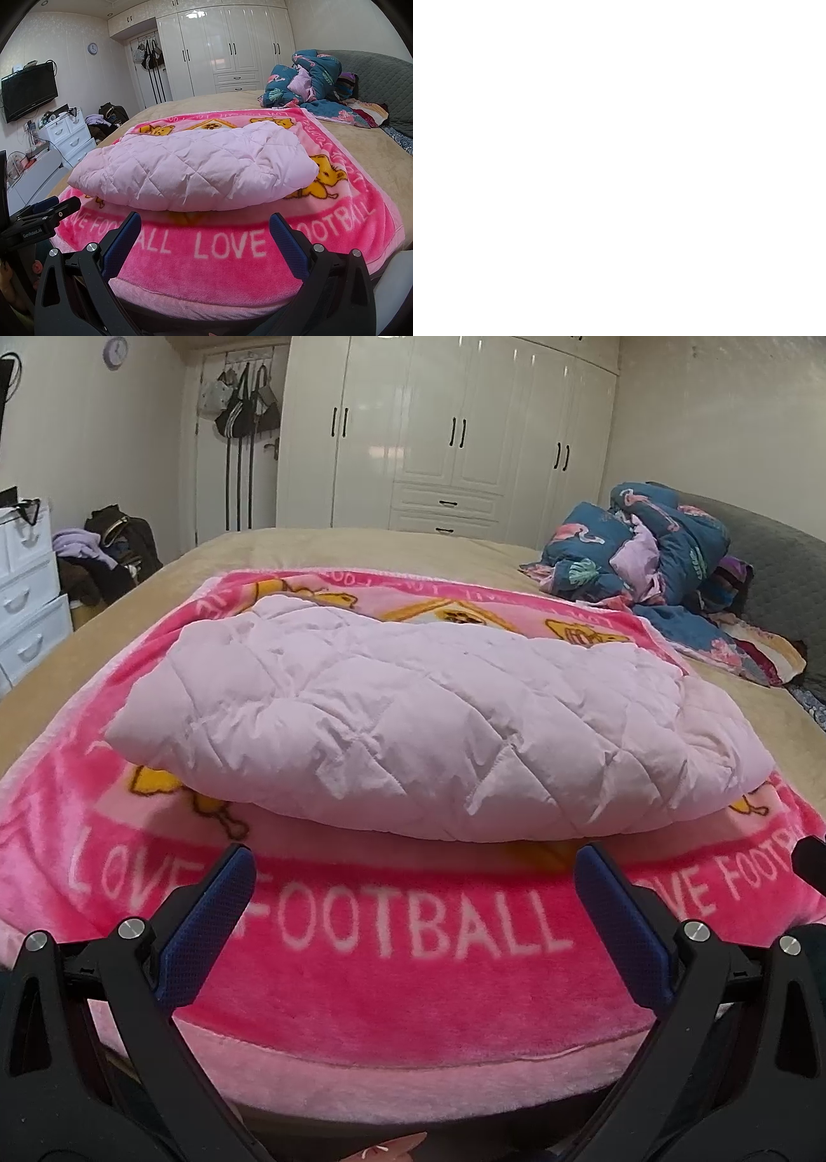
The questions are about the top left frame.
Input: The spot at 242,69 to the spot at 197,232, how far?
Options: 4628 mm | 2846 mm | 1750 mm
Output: 2846 mm
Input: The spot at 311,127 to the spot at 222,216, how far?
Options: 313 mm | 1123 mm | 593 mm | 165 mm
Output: 593 mm
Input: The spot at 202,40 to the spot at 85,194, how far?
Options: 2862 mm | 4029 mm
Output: 2862 mm
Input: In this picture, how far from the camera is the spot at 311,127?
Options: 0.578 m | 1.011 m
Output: 0.578 m
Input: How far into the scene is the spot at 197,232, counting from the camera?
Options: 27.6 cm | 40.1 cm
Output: 27.6 cm
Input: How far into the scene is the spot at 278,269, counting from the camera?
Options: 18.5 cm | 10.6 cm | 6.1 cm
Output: 18.5 cm
